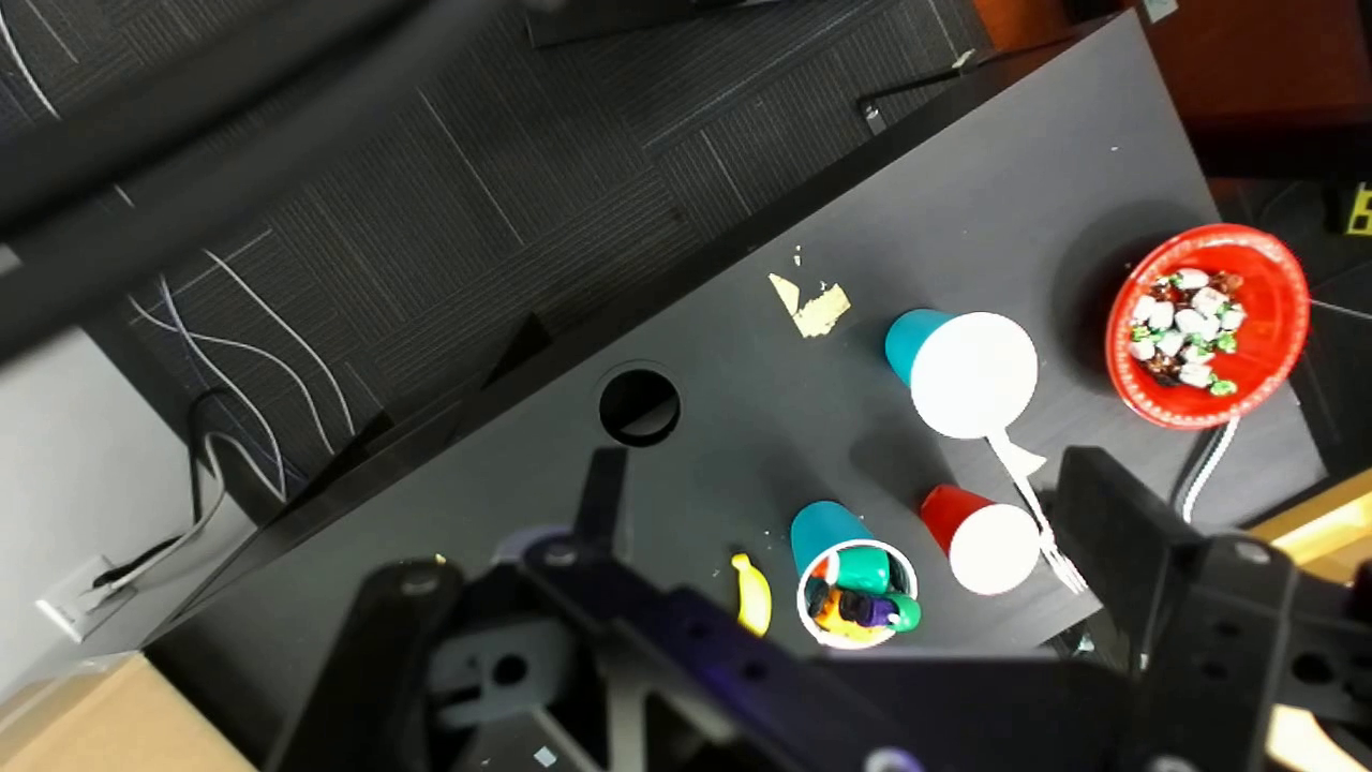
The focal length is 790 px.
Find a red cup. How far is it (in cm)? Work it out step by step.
Location: (983, 532)
Endpoints: (961, 585), (989, 501)
Size in the image = sqrt((989 - 961)**2 + (585 - 501)**2) = 89 px
Physical size ~ 7.4 cm
Distance from the camera = focal length * physical size / size in the image = 790 * 7.4 / 89 = 65.7 cm
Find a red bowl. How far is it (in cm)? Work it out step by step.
Location: (1240, 250)
Endpoints: (1128, 405), (1286, 247)
Size in the image = sqrt((1286 - 1128)**2 + (405 - 247)**2) = 223 px
Physical size ~ 17.8 cm
Distance from the camera = focal length * physical size / size in the image = 790 * 17.8 / 223 = 63.1 cm
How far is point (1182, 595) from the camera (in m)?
0.10
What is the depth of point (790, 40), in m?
1.34
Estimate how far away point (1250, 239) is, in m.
0.65
